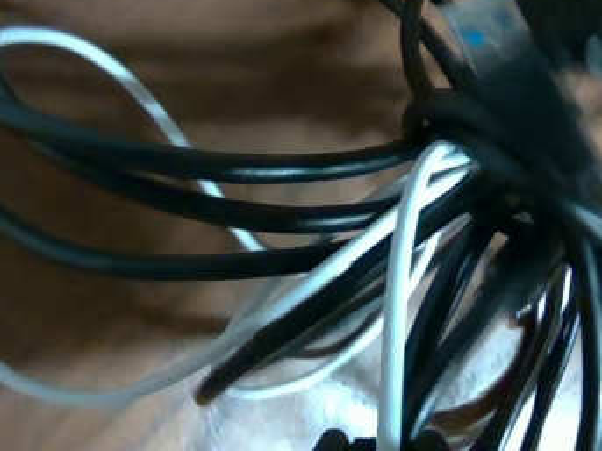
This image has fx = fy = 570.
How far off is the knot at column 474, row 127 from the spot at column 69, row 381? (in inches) 4.9 inches
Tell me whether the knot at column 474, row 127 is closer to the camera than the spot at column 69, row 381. Yes
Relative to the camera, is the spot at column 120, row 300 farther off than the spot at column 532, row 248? Yes
